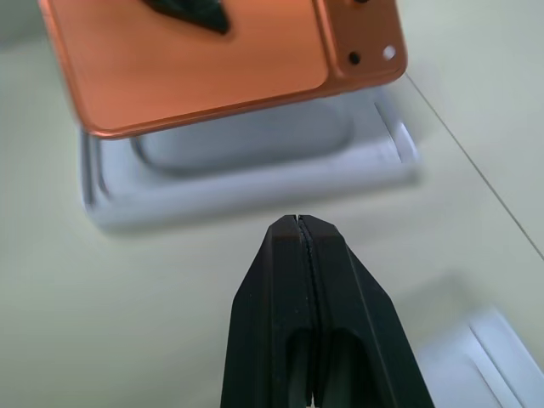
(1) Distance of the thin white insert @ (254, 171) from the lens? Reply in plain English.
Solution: 8.0 in.
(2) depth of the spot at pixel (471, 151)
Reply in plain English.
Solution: The depth is 9.3 in.
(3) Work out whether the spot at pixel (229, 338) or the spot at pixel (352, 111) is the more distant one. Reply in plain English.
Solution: The spot at pixel (352, 111) is further.
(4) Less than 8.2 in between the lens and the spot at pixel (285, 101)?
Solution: yep
